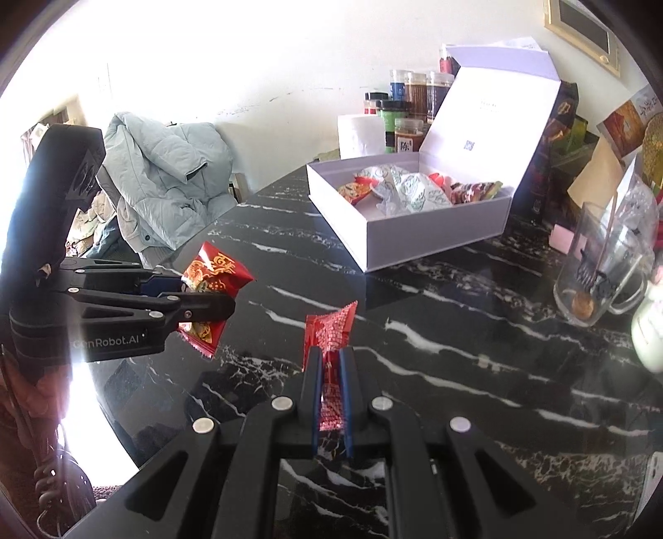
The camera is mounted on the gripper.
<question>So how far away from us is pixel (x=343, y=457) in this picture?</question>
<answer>5.3 inches.</answer>
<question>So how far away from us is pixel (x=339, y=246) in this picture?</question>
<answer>11.8 inches.</answer>
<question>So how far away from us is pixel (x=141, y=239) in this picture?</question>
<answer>26.0 inches.</answer>
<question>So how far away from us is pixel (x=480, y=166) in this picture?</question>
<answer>11.9 inches.</answer>
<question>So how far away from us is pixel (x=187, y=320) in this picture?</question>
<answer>5.3 inches.</answer>
